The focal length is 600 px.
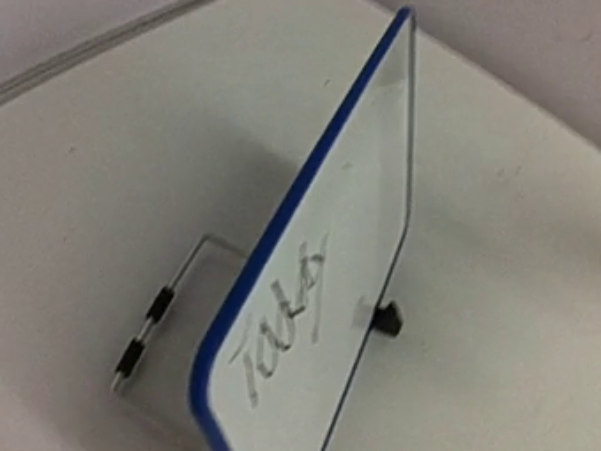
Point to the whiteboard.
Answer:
[359,214]

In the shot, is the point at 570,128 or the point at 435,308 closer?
the point at 435,308

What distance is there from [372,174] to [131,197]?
0.243m

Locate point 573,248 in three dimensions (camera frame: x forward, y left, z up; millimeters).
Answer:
(574, -280, -25)

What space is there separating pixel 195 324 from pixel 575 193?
44.3 centimetres

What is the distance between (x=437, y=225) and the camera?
0.556 meters

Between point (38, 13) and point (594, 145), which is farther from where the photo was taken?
point (594, 145)

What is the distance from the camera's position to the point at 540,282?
536mm

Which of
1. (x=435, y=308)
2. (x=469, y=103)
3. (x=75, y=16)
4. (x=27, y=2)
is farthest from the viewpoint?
(x=469, y=103)

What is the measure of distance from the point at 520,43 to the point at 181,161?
47.9 cm

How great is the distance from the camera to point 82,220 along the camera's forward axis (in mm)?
486

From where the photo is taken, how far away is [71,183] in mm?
509

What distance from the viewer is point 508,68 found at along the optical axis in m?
0.759

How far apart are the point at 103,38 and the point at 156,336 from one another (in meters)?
0.392

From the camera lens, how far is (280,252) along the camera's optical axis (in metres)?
0.238

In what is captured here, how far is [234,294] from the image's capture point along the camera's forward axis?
0.709 feet

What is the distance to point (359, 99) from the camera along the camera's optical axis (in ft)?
0.984

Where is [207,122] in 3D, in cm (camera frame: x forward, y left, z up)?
(58.5, 9.2, 10.1)
